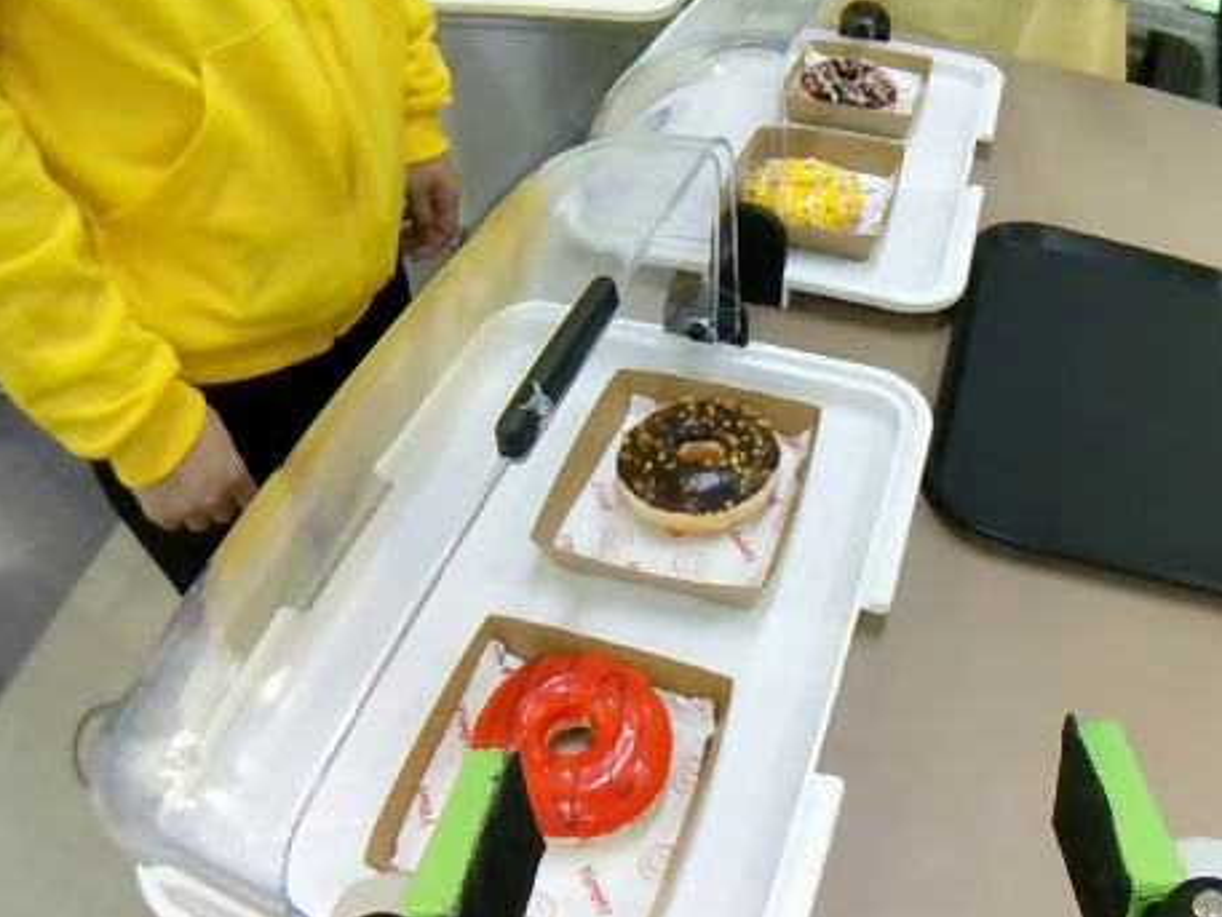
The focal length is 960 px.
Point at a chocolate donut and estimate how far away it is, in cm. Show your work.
Pixel: (699, 466)
Opposite edges: (616, 465), (779, 465)
Size in the image = 779 − 616 = 163 px
True size ≈ 9.3 cm
Distance = focal length × true size ÷ size in the image = 960 × 9.3 ÷ 163 = 54.8 cm
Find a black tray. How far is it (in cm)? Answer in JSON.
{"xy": [1121, 418], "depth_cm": 62.1}
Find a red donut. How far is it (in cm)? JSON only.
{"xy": [597, 787], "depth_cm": 40.8}
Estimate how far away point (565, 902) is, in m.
0.404
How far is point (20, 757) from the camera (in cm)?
136.3
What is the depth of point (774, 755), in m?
0.457
